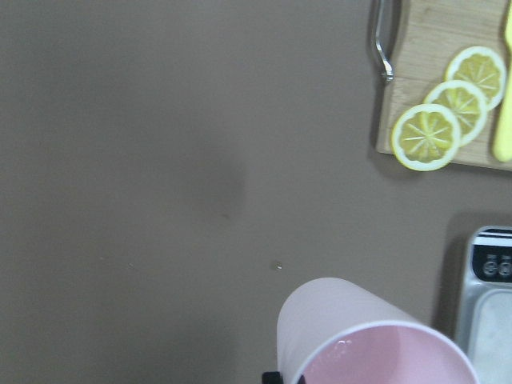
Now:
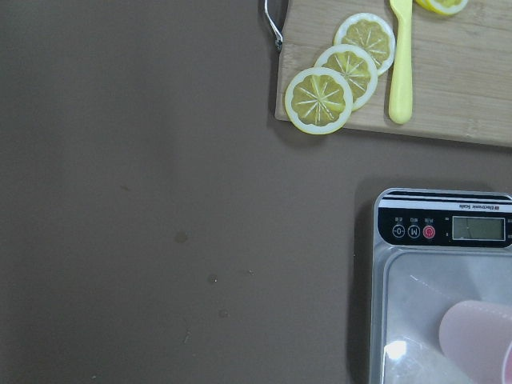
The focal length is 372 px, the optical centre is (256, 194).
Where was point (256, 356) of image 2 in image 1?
hidden
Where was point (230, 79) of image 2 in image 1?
[335, 108]
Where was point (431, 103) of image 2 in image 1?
out of view
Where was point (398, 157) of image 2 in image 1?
[493, 192]
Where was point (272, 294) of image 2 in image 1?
hidden
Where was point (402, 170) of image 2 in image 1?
[496, 205]
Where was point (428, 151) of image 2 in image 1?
out of view
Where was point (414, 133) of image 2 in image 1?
out of view
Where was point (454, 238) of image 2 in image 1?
out of view
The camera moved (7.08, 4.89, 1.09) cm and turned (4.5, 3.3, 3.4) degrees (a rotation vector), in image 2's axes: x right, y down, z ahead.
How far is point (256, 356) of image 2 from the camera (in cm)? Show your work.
Match in image 1: hidden, so can't triangulate
Estimated depth ≈ 33.4 cm
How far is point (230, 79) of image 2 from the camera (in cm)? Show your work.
Match in image 1: (335, 108)
Lens distortion: small
Corrected for the turn = (335, 108) rotated by (-4.5, -3.3, -3.4) degrees = (308, 135)
Disparity in x = 308 - 230 = 78 px
Pixels from centre = 308 - 256 = 52 px
Depth = (focal length * move right - pixels from centre * move ahead) / disparity = (372 * 7.08 - 52 * 1.09) / 78 = (2633.76 - 56.68) / 78 = 2577.08 / 78 = 33.0 cm
